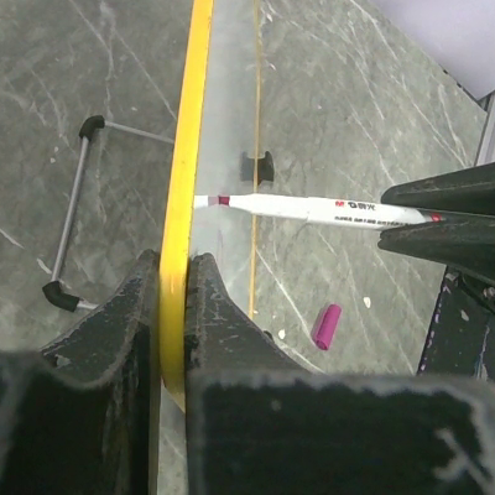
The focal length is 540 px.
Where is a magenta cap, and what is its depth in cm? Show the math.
Location: (326, 324)
Edges: (318, 347), (332, 304)
Size in the image = √((332 − 318)² + (347 − 304)²) = 45 px
Physical size ≈ 4.0 cm
Distance = focal length × physical size / size in the image = 540 × 4.0 / 45 = 48.0 cm
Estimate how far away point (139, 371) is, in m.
0.072
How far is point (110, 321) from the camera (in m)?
0.094
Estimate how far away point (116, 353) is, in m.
0.080
